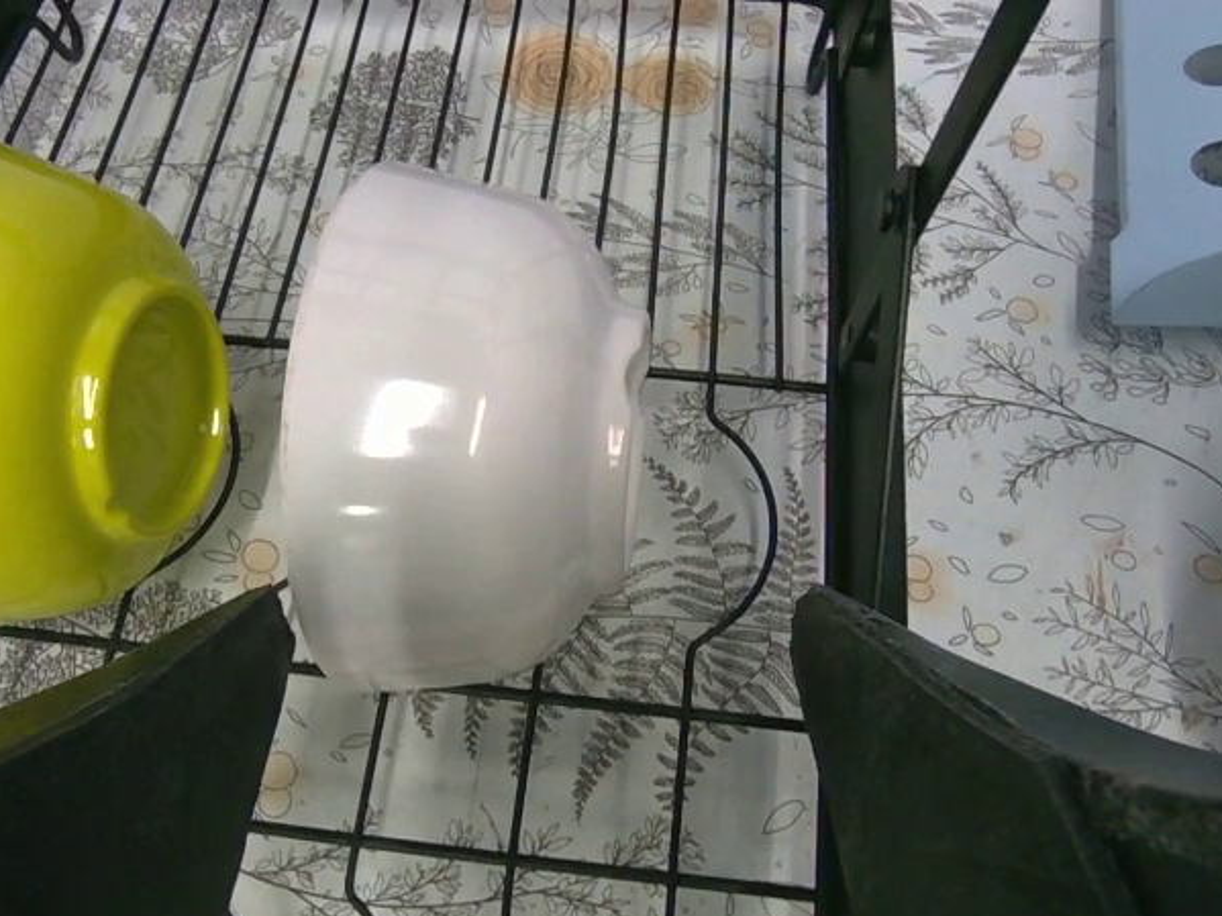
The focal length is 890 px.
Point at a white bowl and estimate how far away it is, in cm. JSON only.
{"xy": [470, 341], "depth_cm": 14.1}
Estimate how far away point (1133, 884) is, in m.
0.063
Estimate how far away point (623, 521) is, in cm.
16.3
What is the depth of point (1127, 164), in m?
0.265
